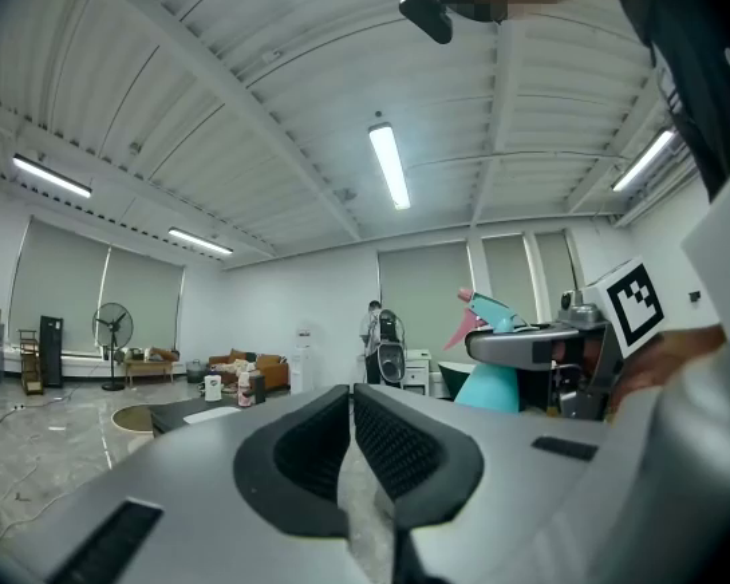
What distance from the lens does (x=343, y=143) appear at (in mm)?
1637

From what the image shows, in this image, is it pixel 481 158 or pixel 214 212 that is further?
pixel 214 212

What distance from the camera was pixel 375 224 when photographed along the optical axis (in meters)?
3.308

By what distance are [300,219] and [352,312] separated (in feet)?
5.832

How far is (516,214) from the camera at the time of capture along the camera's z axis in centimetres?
267.4

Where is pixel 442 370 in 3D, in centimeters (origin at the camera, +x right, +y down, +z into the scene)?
(101.6, 102.0, 250.2)

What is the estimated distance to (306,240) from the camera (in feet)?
12.173

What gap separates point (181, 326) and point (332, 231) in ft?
12.869

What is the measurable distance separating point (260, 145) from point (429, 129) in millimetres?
1602

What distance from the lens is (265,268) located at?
4.097 m

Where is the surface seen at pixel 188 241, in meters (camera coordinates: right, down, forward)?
(-3.699, -1.026, 3.240)

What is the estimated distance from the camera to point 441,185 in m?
2.335

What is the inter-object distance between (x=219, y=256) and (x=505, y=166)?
19.039 ft

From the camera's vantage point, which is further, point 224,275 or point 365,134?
point 224,275

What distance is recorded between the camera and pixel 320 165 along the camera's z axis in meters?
1.893

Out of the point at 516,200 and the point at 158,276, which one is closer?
the point at 516,200

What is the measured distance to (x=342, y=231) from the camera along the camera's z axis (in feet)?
11.359
